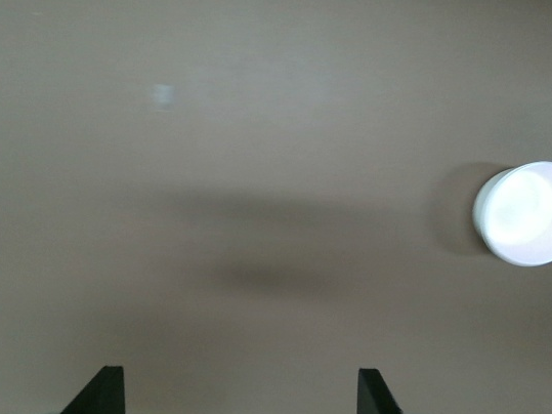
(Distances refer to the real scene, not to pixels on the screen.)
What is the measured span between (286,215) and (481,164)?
0.797ft

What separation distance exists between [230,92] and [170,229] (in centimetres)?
17.9

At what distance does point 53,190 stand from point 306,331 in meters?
0.365

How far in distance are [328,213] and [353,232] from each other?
0.040 metres

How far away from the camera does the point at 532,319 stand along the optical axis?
0.523 metres

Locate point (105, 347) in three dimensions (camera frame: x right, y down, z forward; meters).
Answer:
(-0.229, 0.190, 0.519)

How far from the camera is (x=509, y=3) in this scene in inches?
17.71

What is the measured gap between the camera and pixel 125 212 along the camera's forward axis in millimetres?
485

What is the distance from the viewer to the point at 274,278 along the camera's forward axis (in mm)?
505

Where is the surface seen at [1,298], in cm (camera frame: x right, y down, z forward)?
(-35.9, 12.0, 50.2)

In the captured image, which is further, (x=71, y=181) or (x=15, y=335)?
(x=15, y=335)

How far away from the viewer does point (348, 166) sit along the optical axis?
1.576 ft

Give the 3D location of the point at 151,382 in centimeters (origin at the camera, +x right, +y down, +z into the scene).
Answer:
(-17.2, 24.2, 52.9)

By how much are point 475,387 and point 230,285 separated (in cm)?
36.8

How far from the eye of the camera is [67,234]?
1.602 feet

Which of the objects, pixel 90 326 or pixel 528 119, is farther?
pixel 90 326

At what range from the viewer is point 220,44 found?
0.451 metres

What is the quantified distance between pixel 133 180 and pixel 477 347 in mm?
499

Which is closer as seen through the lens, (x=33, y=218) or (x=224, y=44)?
(x=224, y=44)

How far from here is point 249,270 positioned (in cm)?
50.2

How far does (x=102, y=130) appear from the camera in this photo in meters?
0.465
